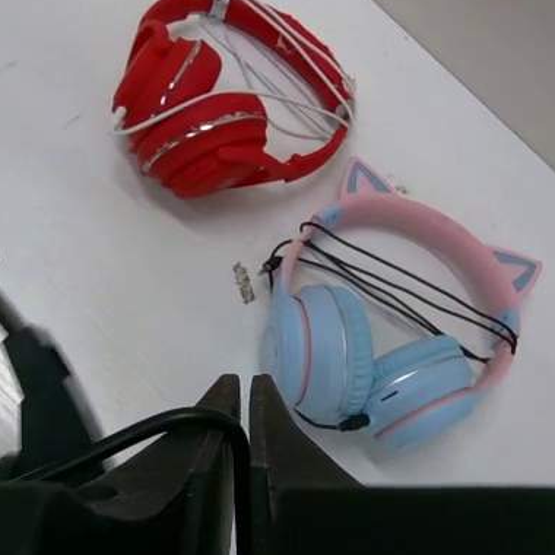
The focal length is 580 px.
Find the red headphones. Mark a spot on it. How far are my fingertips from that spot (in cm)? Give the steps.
Where the fingertips would meet: at (244, 386), depth ≈ 14.9 cm
Red headphones: at (197, 138), depth ≈ 36.1 cm
Ahead = object depth - fingertip depth = 36.1 - 14.9 = 21.2 cm
Right of the fingertips ≈ -3.8 cm
Down from the fingertips ≈ -12.9 cm
Straight-line distance = sqrt(ahead^2 + right^2 + down^2) = sqrt(21.2^2 + (-3.8)^2 + (-12.9)^2) = 25.1 cm
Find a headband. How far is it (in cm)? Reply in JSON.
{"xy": [498, 276], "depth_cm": 42.9}
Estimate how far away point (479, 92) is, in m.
0.536
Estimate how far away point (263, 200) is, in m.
0.440
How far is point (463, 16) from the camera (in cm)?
49.8
